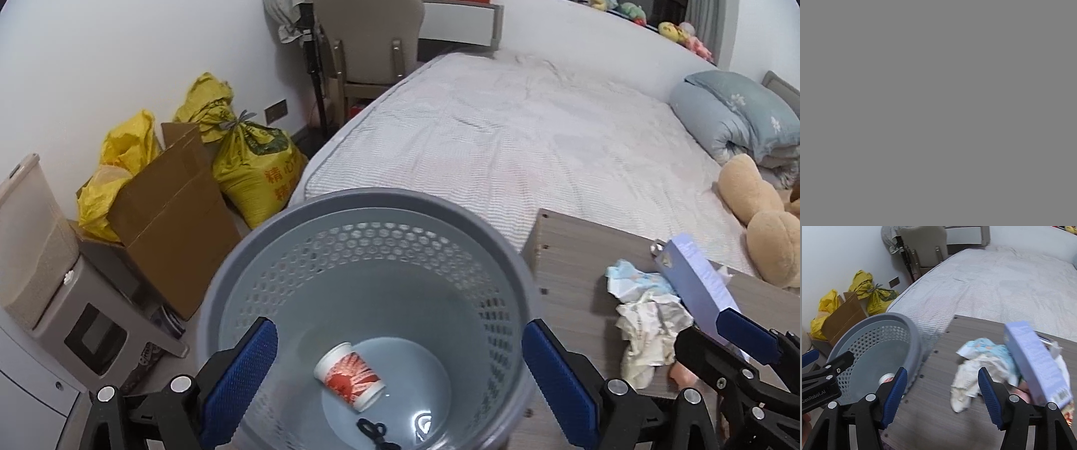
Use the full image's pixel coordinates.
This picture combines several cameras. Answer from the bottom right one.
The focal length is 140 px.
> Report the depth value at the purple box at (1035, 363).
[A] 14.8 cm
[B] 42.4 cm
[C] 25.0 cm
[A] 14.8 cm
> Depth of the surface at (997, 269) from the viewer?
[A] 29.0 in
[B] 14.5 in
[A] 29.0 in
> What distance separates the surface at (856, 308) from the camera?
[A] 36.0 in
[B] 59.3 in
[A] 36.0 in
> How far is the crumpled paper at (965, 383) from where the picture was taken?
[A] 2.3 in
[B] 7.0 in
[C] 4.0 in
[B] 7.0 in
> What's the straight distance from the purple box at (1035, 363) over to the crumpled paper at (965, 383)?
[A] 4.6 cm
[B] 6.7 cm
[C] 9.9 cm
[C] 9.9 cm
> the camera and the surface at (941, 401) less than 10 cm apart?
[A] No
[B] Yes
[A] No
